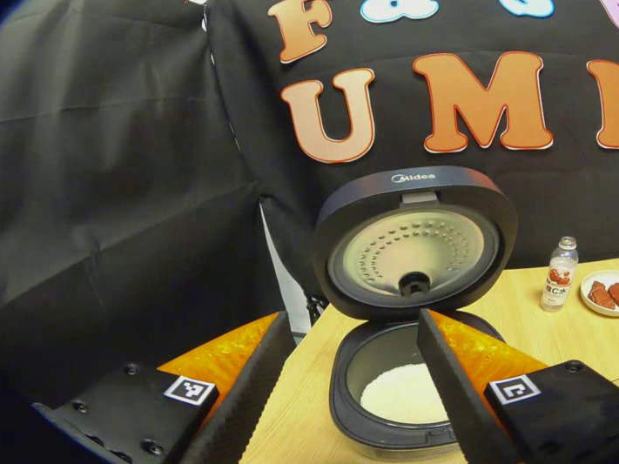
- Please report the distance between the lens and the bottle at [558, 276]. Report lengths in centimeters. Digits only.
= 38
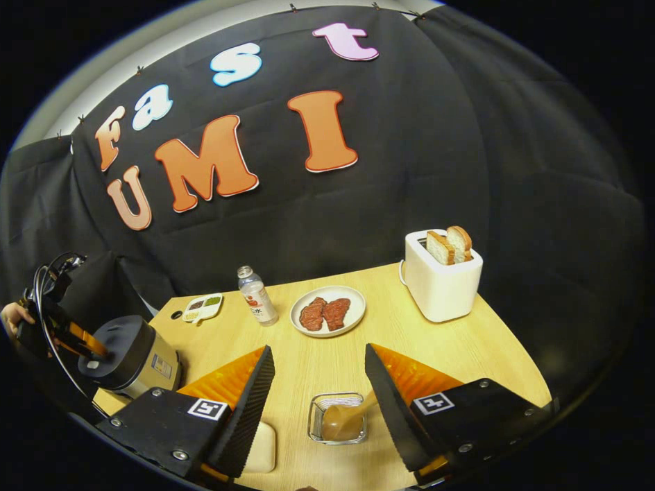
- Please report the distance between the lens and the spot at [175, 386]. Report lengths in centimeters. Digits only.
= 31
